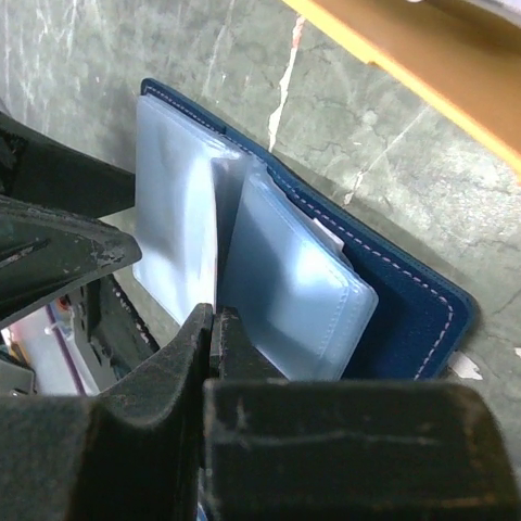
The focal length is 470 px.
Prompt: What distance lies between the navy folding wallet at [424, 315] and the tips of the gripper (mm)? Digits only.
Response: 63

